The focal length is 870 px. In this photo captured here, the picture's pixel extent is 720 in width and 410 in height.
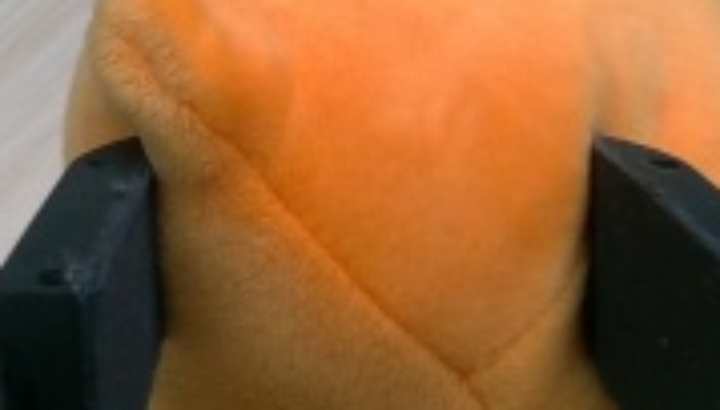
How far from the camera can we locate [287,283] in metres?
0.09

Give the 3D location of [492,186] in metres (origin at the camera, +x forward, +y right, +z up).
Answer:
(0.091, 0.013, 0.002)

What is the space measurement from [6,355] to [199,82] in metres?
0.03

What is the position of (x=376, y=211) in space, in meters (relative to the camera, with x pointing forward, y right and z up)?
(0.087, 0.001, 0.000)

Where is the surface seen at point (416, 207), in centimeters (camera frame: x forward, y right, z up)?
(8.9, 0.5, 0.0)

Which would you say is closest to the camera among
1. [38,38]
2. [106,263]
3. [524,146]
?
[106,263]

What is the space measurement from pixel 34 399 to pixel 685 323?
56mm

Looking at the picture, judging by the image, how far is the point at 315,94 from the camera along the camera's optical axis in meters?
0.09

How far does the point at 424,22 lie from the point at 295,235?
2.6 centimetres

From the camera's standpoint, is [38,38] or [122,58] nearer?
[122,58]

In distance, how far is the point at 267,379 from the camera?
3.56 inches

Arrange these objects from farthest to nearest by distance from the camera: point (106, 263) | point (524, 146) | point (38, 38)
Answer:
1. point (38, 38)
2. point (524, 146)
3. point (106, 263)

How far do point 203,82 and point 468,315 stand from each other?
0.116ft

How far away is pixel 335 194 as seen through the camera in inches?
3.41

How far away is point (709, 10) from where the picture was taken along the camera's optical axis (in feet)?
0.37

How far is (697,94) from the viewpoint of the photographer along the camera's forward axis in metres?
0.10

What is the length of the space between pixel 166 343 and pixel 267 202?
2.1cm

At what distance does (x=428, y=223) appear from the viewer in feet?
0.29

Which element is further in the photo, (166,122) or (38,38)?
(38,38)

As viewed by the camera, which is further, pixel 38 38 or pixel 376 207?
pixel 38 38

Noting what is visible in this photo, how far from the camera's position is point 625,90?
9.9 centimetres

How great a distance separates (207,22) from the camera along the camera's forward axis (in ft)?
0.28
